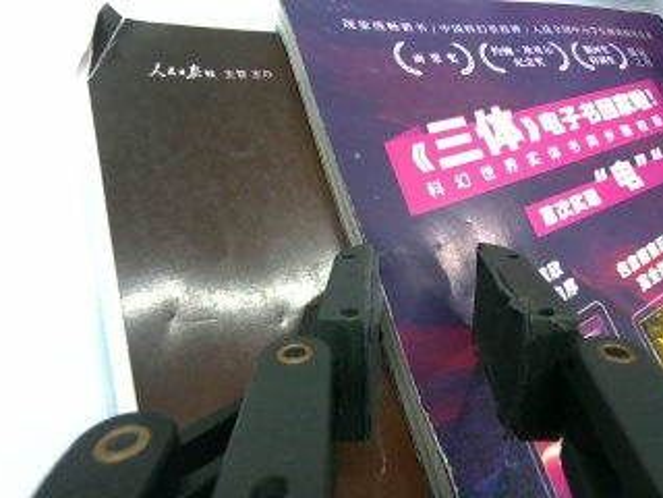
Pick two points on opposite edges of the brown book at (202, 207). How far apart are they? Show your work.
Real size ≈ 5.2 cm
Endpoints: (110, 222), (327, 189)
Size in the image = √((327 − 110)² + (222 − 189)²) = 219 px
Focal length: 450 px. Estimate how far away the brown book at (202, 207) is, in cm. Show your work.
Depth = focal length × real size ÷ size in the image = 450 × 5.2 ÷ 219 = 10.7 cm
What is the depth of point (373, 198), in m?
0.12
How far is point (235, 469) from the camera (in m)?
0.05
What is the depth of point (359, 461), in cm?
9.7
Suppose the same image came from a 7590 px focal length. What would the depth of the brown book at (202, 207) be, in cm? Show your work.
Depth = focal length × real size ÷ size in the image = 7590 × 5.2 ÷ 219 = 180.2 cm
